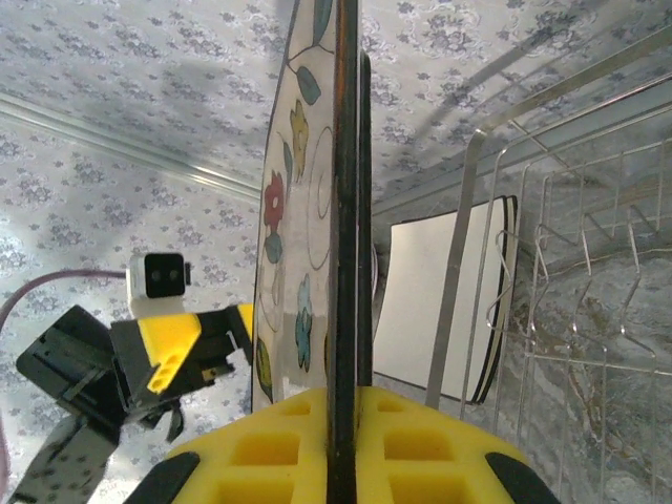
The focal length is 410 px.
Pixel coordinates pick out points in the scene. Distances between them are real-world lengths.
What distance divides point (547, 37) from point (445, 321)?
0.255 metres

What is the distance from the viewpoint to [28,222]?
677 mm

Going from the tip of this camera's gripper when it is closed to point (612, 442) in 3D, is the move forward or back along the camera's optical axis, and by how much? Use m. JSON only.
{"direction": "forward", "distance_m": 0.208}

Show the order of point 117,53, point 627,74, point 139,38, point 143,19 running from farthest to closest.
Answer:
point 117,53, point 139,38, point 143,19, point 627,74

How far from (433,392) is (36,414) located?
2.175 ft

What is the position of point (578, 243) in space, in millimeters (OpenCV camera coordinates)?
(220, -9, 372)

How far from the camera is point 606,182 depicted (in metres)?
0.363

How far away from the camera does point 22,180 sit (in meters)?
0.679

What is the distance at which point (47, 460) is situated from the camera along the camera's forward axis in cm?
34.4

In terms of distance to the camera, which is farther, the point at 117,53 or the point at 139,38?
the point at 117,53

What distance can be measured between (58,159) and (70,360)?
50.3cm

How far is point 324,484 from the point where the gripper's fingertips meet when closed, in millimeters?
38

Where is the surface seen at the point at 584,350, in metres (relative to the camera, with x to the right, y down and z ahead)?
(0.207, 0.082, 0.340)

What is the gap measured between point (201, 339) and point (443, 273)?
30.5 cm

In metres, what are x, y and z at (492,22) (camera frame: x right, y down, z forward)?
(0.130, -0.192, 0.339)

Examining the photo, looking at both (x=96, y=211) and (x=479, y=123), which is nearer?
(x=479, y=123)

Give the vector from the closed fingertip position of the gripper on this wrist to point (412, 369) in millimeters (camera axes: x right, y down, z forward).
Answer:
(96, 116, 438)

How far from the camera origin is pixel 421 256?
56.8 centimetres

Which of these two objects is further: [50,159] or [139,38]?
[50,159]

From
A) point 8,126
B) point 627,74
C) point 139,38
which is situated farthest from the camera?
point 8,126

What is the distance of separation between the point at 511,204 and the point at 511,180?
0.061 meters

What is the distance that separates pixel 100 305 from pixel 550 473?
703 mm

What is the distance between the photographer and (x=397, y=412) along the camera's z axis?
77 mm

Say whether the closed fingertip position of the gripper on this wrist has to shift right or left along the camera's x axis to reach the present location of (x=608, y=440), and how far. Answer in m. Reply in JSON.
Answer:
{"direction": "right", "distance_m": 0.202}

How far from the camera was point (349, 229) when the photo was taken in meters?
0.071

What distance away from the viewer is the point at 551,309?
1.239ft

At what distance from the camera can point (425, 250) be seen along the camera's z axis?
0.557m
